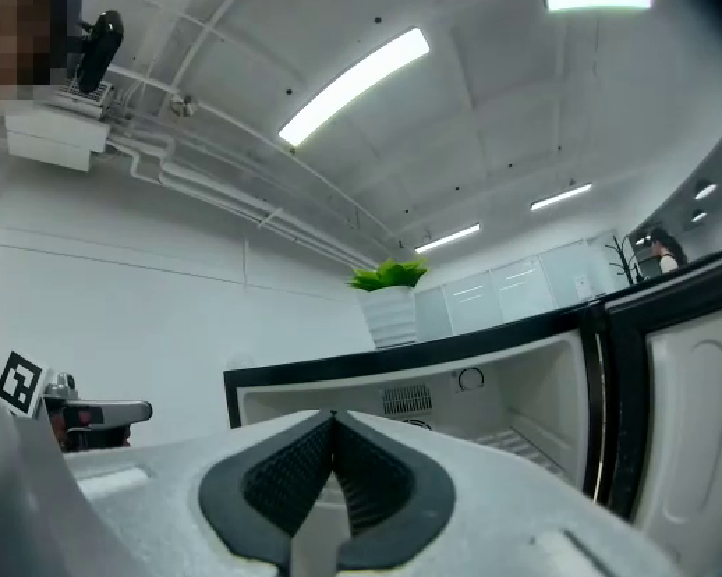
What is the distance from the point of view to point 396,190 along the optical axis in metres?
3.447

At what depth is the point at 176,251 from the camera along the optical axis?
1.655 meters

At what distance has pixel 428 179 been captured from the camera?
329.9 cm

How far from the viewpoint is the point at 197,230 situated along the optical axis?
1910 mm

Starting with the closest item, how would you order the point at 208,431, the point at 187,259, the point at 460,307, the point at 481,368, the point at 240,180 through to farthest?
the point at 481,368
the point at 208,431
the point at 187,259
the point at 240,180
the point at 460,307

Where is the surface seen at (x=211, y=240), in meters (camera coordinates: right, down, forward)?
(-1.671, -0.583, 2.020)

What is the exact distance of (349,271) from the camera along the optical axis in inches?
166.60

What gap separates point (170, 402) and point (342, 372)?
2036 millimetres

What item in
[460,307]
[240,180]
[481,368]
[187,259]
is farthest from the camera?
[460,307]

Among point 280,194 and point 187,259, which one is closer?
point 187,259

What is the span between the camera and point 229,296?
202.0 cm

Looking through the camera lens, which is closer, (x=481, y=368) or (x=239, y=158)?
(x=481, y=368)

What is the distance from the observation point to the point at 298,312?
2.780m

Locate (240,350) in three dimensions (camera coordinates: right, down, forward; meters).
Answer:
(-1.251, 0.633, 1.906)

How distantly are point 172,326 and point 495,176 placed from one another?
16.897 ft

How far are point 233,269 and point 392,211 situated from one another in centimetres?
299.5

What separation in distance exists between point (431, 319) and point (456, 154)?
3.261m

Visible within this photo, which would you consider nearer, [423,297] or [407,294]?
[407,294]

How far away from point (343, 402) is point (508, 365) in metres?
0.304

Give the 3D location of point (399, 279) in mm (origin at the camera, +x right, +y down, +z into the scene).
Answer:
(65, -16, 358)

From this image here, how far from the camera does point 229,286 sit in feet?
6.722

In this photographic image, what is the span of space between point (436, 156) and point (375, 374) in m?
3.595

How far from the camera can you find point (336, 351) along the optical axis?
311.6 centimetres
